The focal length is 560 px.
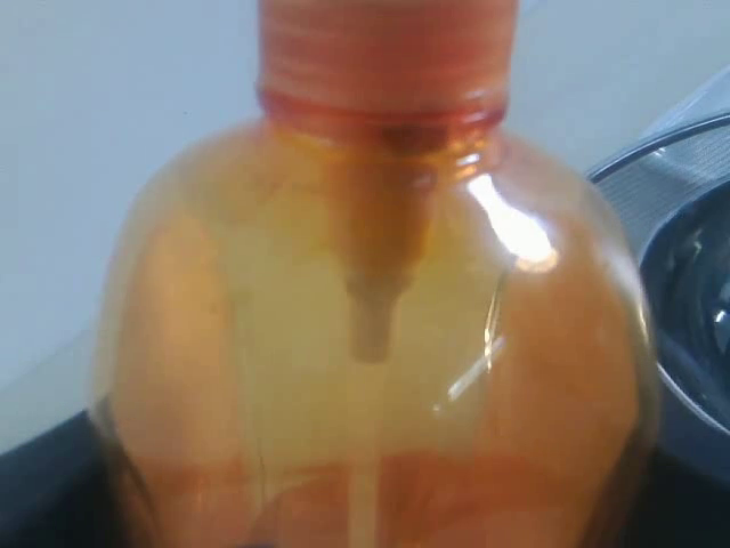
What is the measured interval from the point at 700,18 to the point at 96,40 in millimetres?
402

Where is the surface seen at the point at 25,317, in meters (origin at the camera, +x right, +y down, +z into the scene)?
(-0.198, 0.041, 0.334)

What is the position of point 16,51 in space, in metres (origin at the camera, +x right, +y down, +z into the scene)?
(-0.213, -0.121, 0.349)

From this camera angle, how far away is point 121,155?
1.155 ft

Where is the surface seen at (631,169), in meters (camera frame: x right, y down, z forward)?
(0.124, -0.037, 0.261)

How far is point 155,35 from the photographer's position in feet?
1.211

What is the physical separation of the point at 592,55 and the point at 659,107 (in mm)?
72

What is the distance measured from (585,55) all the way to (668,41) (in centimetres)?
5.3

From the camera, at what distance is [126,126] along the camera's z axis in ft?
1.163

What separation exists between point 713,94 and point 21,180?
0.425m

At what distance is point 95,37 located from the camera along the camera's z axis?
1.186 feet

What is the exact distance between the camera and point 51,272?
0.337m

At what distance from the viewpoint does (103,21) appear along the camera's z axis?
36.5 centimetres

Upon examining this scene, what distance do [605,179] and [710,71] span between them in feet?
0.554

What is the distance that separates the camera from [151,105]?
1.181 feet

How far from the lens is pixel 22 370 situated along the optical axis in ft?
1.086

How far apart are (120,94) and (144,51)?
0.033 m

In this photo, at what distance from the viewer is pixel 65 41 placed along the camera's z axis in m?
0.357
